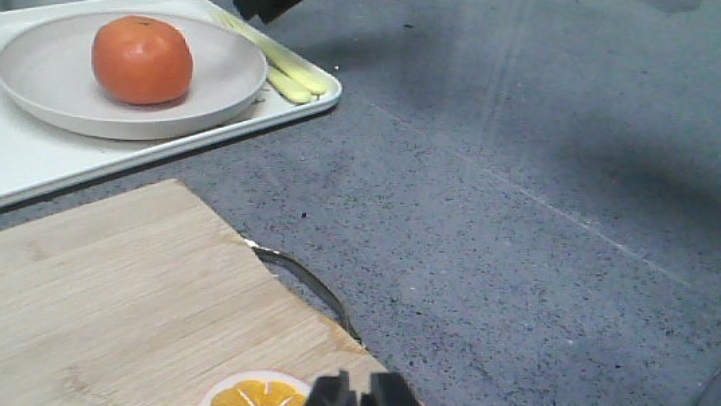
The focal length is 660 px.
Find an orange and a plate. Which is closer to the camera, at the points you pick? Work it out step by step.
Orange: at (140, 53), depth: about 47.2 cm
Plate: at (44, 73), depth: about 53.5 cm
Depths: 47.2 < 53.5
Closer to the camera: orange
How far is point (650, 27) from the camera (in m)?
0.813
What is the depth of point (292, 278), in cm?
37.9
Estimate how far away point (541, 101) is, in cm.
61.4
